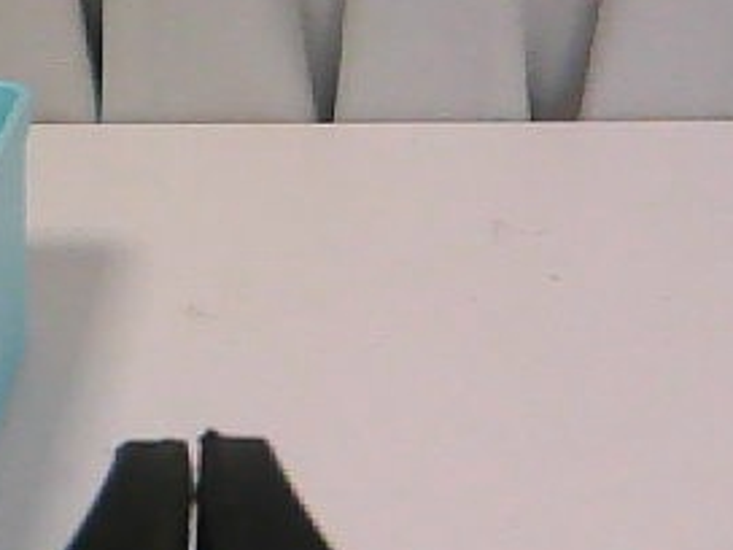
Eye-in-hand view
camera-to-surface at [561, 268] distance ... 22.3 inches.
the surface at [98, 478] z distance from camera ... 17.1 inches.
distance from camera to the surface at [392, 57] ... 26.0 inches.
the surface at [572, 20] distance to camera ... 26.8 inches.
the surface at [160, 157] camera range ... 25.0 inches.
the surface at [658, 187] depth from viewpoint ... 24.7 inches.
